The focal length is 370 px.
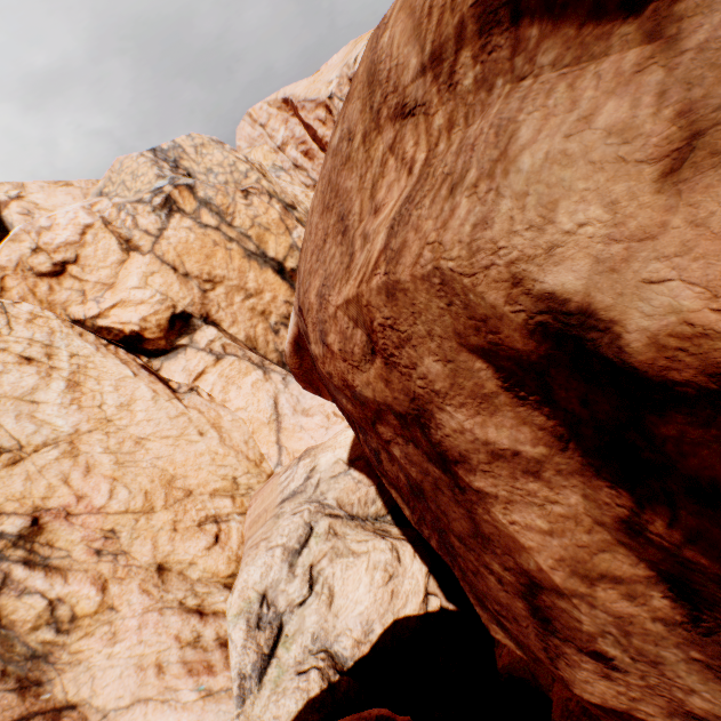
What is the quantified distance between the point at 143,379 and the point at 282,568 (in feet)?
40.6

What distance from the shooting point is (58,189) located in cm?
2506

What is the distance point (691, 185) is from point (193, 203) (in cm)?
2674

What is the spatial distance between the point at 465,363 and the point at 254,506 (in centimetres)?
1453

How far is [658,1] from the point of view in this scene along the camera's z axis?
1.68m

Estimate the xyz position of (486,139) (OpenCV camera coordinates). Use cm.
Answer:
(83, -146, 243)

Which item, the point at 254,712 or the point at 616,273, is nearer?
the point at 616,273

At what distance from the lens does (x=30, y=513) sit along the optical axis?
12.4 metres

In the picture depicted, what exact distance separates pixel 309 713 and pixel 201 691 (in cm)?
333

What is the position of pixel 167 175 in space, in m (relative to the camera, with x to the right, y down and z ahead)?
(-12.54, -12.03, 23.89)

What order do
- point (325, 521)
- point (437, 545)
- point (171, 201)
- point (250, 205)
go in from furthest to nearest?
point (250, 205)
point (171, 201)
point (325, 521)
point (437, 545)

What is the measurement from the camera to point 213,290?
22992mm

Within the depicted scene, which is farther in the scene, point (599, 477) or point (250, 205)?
point (250, 205)

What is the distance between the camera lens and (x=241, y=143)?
43.3 m

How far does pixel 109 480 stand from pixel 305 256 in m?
14.4

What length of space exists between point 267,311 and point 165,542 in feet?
50.5

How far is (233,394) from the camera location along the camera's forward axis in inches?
800

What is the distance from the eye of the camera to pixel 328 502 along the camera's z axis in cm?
1360

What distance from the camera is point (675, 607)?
2.34 meters

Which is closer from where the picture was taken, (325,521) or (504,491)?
(504,491)

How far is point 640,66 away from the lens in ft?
5.61

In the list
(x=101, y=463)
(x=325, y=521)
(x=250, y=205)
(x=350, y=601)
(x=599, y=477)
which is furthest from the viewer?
(x=250, y=205)

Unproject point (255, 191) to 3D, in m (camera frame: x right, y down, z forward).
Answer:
(-7.69, -12.39, 26.90)
